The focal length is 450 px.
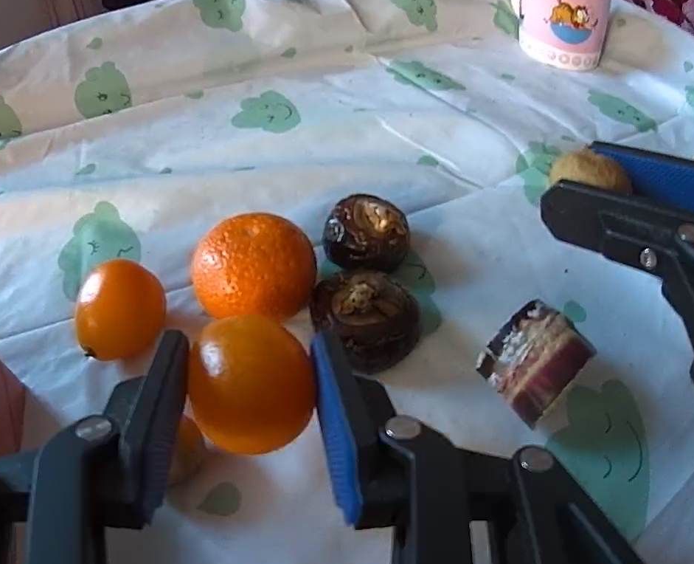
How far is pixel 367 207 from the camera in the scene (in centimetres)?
18.5

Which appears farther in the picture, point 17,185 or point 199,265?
point 17,185

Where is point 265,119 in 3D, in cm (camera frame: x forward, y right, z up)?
(27.7, -5.1, 10.6)

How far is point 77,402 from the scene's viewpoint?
14.2 cm

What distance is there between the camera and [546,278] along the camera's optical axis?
0.187 meters

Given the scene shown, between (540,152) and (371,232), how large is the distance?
0.431 feet

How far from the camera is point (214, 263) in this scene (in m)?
0.152

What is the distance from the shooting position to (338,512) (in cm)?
12.6

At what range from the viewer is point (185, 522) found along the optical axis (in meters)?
0.119

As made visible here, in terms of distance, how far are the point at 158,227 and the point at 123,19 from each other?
222mm

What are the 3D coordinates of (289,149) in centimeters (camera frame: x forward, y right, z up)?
(24.9, -3.2, 7.5)

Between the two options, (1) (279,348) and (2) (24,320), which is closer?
(1) (279,348)

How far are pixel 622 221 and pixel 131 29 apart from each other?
0.354 metres

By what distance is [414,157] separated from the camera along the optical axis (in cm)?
24.4

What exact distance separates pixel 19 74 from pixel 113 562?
0.345 meters

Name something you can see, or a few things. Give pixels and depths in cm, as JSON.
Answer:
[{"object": "pink cartoon cup", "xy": [560, 16], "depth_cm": 31.2}]

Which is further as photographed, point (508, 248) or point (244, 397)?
point (508, 248)

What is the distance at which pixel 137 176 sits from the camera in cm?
23.6
